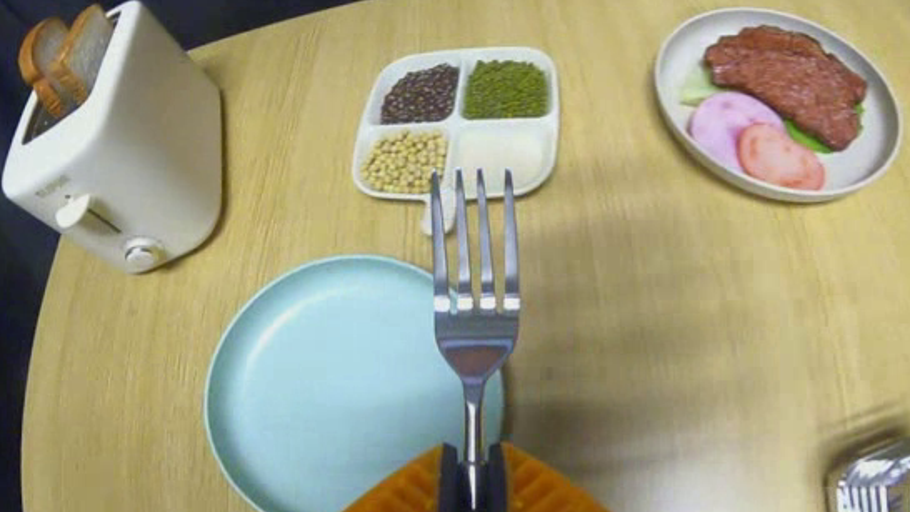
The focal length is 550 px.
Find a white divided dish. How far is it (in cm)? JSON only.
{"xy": [494, 145], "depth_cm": 40.4}
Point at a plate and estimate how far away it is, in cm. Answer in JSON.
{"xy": [855, 167], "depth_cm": 33.1}
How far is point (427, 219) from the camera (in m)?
0.403
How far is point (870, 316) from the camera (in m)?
0.286
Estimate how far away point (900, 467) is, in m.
0.204
